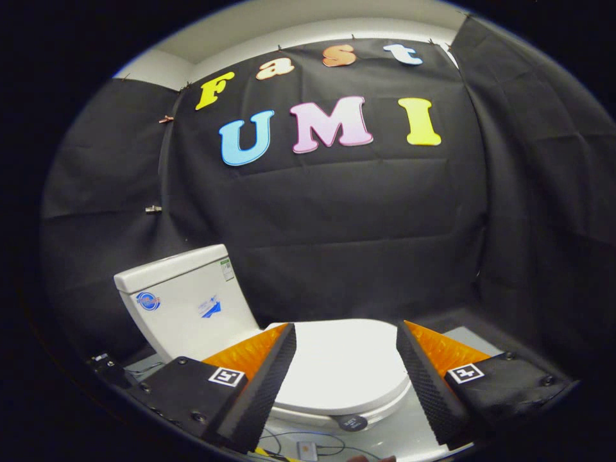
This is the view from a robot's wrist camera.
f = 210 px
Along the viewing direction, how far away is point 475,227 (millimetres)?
749 mm
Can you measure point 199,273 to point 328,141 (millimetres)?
772 mm
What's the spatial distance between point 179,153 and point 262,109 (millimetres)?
630 mm
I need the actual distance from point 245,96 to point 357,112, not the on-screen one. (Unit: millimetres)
680 mm
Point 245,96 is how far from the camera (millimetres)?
948 mm
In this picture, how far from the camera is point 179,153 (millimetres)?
1086 mm
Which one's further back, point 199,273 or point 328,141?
point 328,141
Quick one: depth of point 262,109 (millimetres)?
925 mm
